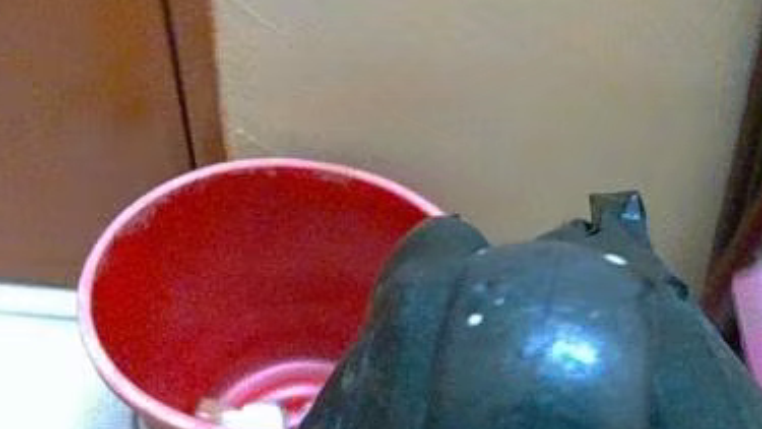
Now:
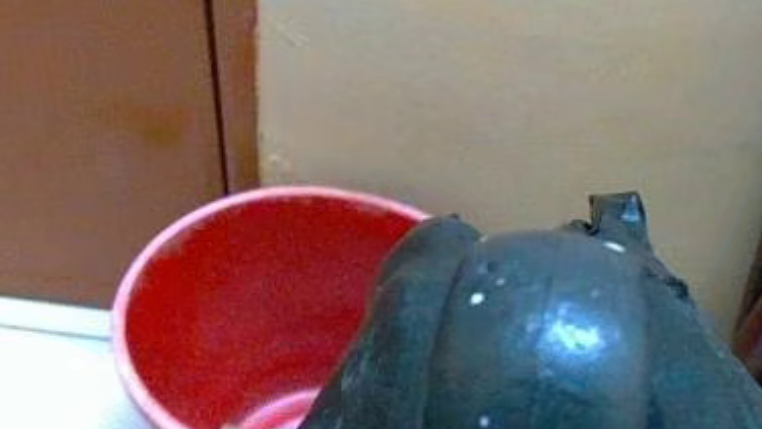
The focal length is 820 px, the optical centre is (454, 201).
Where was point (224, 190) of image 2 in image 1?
[189, 165]
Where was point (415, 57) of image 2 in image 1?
[372, 24]
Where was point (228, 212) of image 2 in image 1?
[193, 187]
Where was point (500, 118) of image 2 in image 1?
[461, 82]
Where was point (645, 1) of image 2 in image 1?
out of view
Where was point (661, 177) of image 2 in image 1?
[624, 135]
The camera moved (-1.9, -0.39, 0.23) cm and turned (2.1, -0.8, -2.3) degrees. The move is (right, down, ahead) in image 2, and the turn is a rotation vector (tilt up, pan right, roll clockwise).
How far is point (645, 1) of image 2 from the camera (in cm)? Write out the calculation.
Same point in image 1: out of view, so can't triangulate
Depth ≈ 57.4 cm
